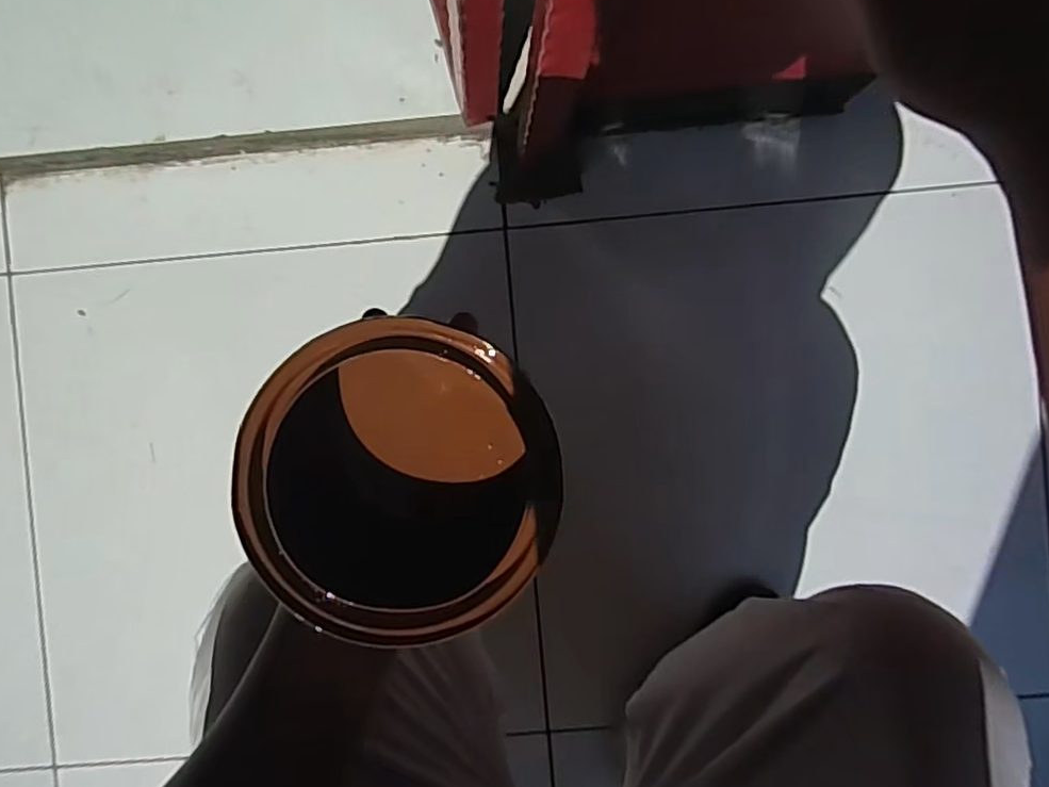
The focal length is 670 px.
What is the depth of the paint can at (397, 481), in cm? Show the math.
Opposite edges: (397, 315), (397, 649)
True size ≈ 12.8 cm
Size in pixels = 649 - 315 = 334 px
Depth = focal length × true size / size in pixels = 670 × 12.8 / 334 = 25.7 cm
